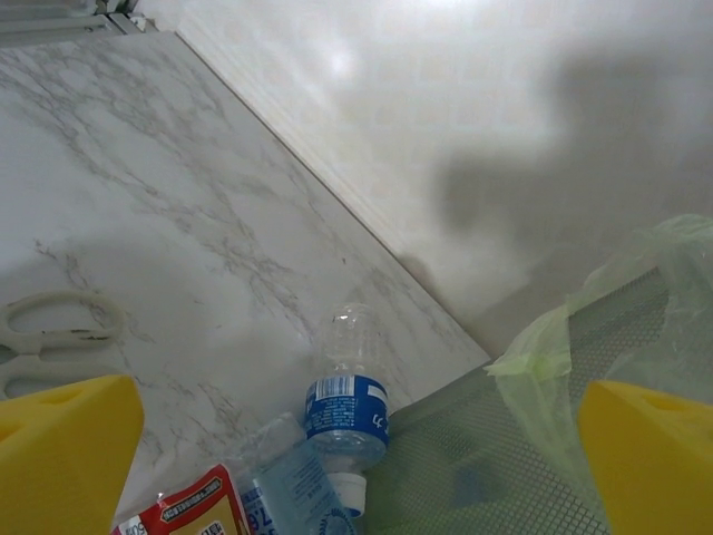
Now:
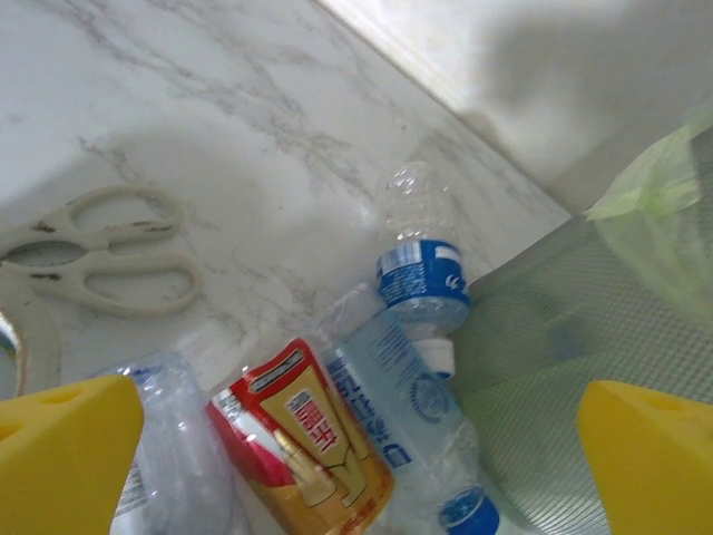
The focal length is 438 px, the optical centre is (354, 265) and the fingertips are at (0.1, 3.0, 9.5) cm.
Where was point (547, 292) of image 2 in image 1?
[455, 434]
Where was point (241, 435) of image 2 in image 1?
out of view
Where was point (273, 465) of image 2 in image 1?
out of view
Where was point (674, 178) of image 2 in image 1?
[555, 348]
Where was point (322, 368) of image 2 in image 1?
[237, 498]
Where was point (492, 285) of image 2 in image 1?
[408, 421]
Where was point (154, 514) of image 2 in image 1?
out of view
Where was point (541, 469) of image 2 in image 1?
out of view
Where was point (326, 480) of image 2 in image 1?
out of view
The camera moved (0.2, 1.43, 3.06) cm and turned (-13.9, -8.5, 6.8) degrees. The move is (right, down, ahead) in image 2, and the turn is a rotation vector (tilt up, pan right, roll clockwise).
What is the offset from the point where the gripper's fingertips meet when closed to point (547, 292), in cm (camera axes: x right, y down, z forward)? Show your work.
Same point in image 1: (455, 434)
Lens distortion: small, but the shift is too small to rely on once the turn is undone
Estimated depth ≈ 26.7 cm
Right of the camera = (x - centre x) * depth / focal length = (547 - 354) * 26.7 / 438 = 11.8 cm
Down from the camera = (y - centre y) * depth / focal length = (292 - 265) * 26.7 / 438 = 1.6 cm
Offset = (right, down, depth) - fingertips = (11.8, 1.6, 26.7) - (0.1, 3.0, 9.5) = (11.7, -1.4, 17.2) cm
Between the fingers? no
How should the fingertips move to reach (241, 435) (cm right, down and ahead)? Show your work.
Same point in image 1: out of view, so can't triangulate
Estimated depth ≈ 19.4 cm
Right of the camera = (x - centre x) * depth / focal length = (241 - 354) * 19.4 / 438 = -5.0 cm
Down from the camera = (y - centre y) * depth / focal length = (435 - 265) * 19.4 / 438 = 7.5 cm
Offset = (right, down, depth) - fingertips = (-5.0, 7.5, 19.4) - (0.1, 3.0, 9.5) = (-5.1, 4.5, 9.9) cm
Between the fingers? no
